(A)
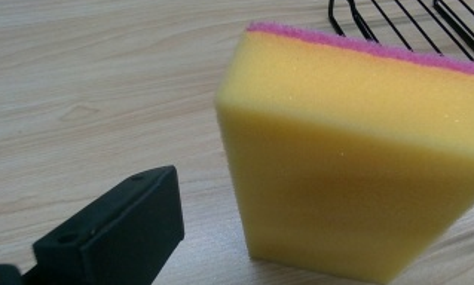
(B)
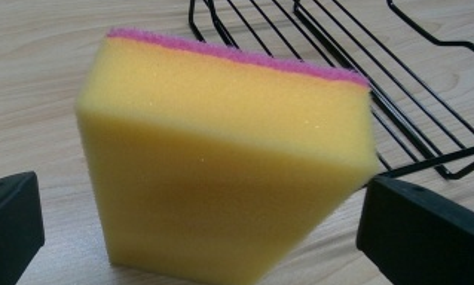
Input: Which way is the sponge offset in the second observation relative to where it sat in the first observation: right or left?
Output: left
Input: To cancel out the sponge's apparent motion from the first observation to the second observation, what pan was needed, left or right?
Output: left
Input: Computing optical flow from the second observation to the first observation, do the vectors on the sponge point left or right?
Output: right
